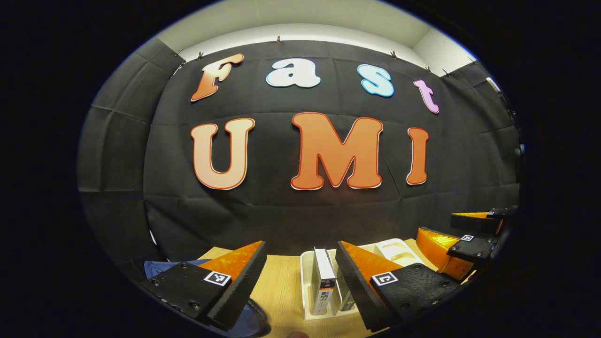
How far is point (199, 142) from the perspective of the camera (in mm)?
563

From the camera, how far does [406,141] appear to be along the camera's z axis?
0.587m

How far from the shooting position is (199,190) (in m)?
0.586

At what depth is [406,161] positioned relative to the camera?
1.948 feet

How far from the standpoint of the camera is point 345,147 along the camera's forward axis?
572 millimetres

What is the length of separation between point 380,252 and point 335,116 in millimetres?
626

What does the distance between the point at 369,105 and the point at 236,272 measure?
74.9 cm

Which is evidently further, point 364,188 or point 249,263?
point 364,188

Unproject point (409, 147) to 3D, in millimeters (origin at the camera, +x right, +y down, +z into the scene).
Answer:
(546, -134, 589)

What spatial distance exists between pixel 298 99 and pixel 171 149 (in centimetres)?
67.2

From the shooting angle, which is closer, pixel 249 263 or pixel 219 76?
pixel 249 263

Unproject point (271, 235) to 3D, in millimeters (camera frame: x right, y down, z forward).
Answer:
(-124, 337, 631)

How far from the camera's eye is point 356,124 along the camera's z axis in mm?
570

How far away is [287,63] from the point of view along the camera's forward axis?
558 millimetres

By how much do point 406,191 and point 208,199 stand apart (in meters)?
0.952

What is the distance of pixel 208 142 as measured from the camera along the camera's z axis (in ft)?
1.852

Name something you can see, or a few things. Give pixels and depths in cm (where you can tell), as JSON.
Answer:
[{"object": "pale wooden table", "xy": [281, 291]}, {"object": "white-spined book", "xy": [323, 281], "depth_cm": 22.5}, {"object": "blue schoolbag", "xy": [159, 267]}]
